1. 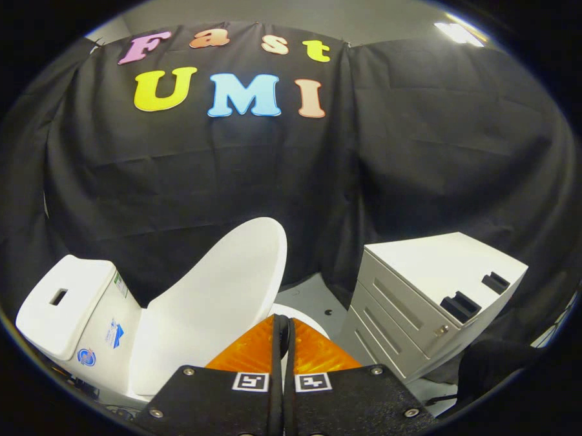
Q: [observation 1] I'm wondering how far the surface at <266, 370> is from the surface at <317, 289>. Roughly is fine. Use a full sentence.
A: Between the surface at <317, 289> and the surface at <266, 370>, the distance is 1187 mm.
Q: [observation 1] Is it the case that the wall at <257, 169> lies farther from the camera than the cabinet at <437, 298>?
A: yes
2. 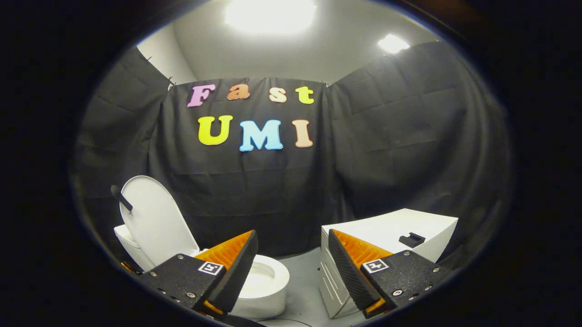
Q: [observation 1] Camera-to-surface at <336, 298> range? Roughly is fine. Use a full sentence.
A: Seen from the camera, the surface at <336, 298> lies at a depth of 1077 mm.
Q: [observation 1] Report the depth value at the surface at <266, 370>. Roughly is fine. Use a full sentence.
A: The distance between the lens and the surface at <266, 370> is 69 mm.
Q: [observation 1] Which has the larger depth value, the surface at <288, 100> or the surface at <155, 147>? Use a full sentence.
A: Between the surface at <288, 100> and the surface at <155, 147>, the greater distance from the camera belongs to the surface at <288, 100>.
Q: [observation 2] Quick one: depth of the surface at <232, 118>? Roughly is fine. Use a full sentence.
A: The depth of the surface at <232, 118> is 1204 mm.
